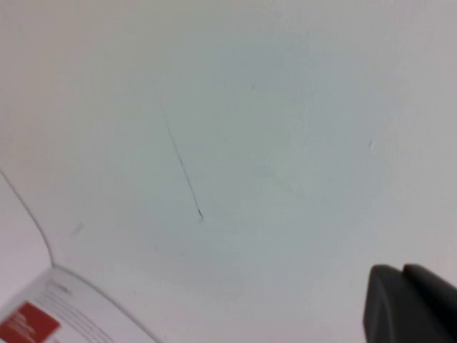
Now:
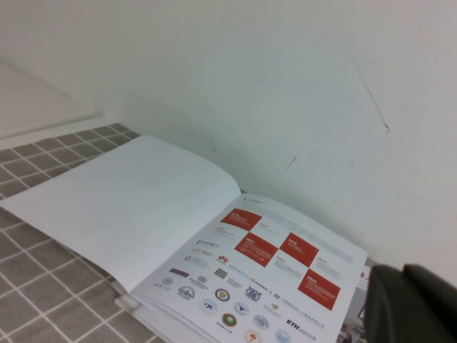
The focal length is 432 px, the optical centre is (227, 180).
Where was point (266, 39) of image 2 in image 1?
[47, 39]
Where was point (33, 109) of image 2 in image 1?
out of view
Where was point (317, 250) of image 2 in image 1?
out of view
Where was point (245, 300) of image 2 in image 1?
out of view
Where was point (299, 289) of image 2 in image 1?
out of view
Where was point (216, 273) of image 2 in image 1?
out of view
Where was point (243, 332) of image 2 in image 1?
out of view
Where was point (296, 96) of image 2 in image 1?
[93, 138]
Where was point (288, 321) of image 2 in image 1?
out of view
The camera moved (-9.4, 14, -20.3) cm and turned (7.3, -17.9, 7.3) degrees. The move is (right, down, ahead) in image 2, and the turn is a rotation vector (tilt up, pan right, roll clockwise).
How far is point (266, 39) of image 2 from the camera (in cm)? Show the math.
In image 1: (47, 39)
Lens distortion: small
With the camera's turn undone = (47, 39) rotated by (-7.3, 17.9, -7.3) degrees = (183, 120)
Disparity in x = 183 − 266 = -83 px
Pixels from centre = 183 − 227 = -44 px
Depth = (focal length × move right − pixels from centre × move ahead) / disparity = (432 × (-9.4) − (-44) × (-20.3)) / (-83) = (-4060.8 − 893.2) / (-83) = -4954 / (-83) = 59.7 cm
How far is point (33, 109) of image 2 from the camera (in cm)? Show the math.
In image 1: out of view, so can't triangulate
Depth by eye ≈ 85.7 cm
